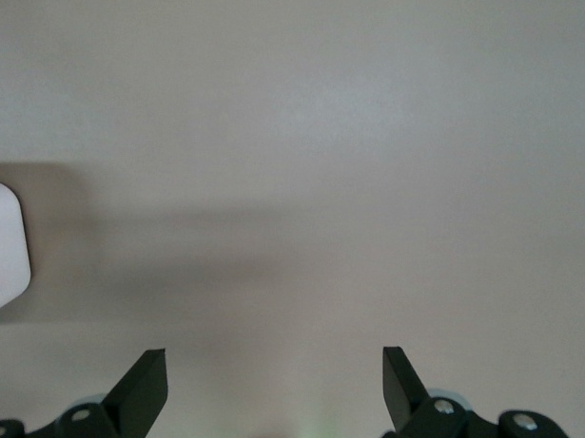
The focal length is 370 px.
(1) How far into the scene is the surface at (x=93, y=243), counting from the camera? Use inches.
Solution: Maybe 24.0in.
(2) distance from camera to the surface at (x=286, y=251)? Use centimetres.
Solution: 61.2cm, roughly.
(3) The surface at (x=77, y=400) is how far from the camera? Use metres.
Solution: 0.661m.
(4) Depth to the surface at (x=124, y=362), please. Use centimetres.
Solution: Depth: 64.7cm.
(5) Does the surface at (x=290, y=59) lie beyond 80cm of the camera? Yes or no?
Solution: no
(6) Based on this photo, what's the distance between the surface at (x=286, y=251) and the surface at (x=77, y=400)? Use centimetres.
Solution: Around 46.8cm.
